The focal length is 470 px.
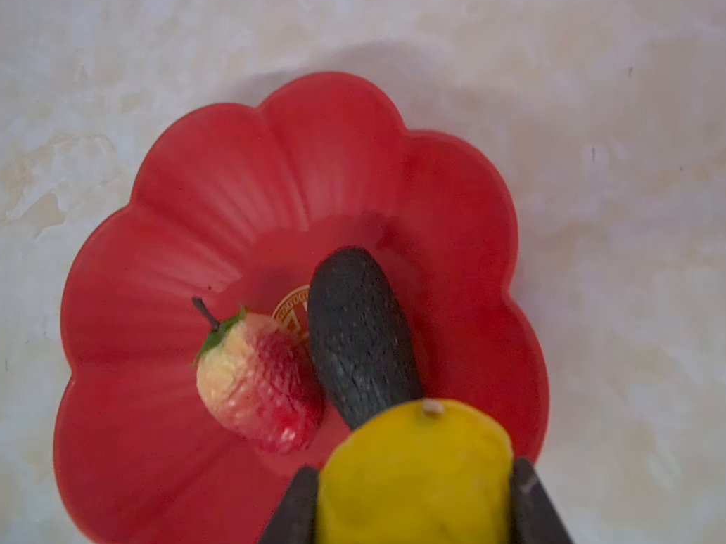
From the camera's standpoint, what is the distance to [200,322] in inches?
11.84

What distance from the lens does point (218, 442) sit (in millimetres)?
282

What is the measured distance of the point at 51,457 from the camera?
0.33m

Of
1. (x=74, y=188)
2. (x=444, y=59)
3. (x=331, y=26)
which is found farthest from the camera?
(x=74, y=188)

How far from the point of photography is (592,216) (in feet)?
0.77

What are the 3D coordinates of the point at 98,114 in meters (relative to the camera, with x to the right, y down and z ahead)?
(-0.196, -0.113, 0.365)

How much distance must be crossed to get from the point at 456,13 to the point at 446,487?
271 millimetres

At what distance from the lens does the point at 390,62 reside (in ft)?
0.94

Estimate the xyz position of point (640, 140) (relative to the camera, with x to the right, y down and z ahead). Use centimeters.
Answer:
(14.6, -6.5, 23.1)

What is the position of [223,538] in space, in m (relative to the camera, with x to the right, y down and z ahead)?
(-0.067, 0.121, 0.255)

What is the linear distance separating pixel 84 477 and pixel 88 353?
0.06 meters

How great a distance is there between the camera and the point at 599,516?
220 mm

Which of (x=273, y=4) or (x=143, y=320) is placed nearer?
(x=143, y=320)

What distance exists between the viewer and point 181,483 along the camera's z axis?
0.884ft

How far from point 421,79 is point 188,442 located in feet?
0.78

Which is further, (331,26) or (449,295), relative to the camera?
(331,26)

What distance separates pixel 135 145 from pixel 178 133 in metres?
0.10

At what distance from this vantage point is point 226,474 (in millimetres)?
274

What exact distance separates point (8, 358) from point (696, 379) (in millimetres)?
422

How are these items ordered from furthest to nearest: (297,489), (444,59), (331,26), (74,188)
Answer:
(74,188), (331,26), (444,59), (297,489)

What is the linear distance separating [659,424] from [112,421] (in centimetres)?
27.5

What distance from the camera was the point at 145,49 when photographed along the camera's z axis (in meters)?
0.36

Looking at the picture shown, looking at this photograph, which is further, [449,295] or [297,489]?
[449,295]
